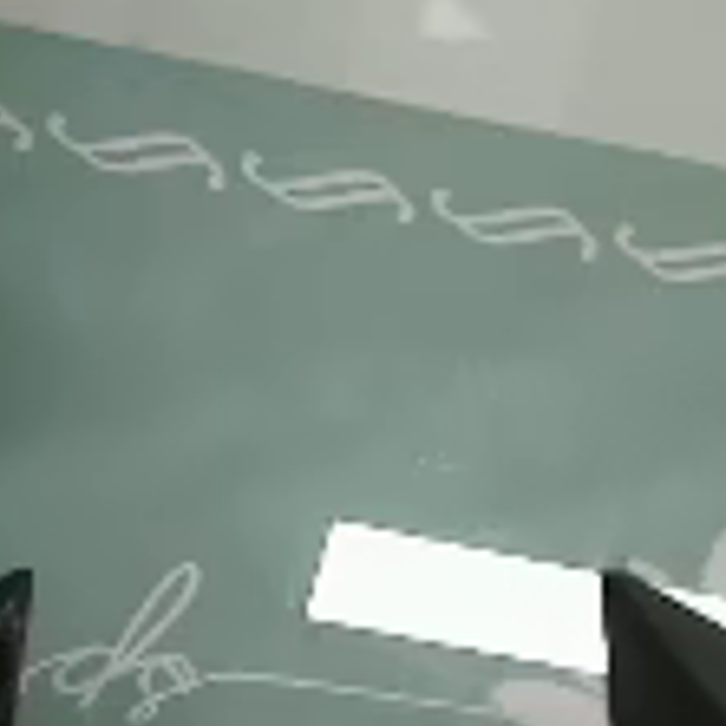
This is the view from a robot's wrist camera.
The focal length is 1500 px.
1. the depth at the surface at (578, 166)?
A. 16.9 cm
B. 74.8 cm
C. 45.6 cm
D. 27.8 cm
D.
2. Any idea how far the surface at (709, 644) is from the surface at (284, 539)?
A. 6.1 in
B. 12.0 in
A.
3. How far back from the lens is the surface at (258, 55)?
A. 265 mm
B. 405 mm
A.
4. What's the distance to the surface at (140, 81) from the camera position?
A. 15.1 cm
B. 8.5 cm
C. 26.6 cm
C.
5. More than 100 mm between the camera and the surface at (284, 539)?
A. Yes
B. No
A.
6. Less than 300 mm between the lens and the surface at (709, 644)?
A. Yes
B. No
A.
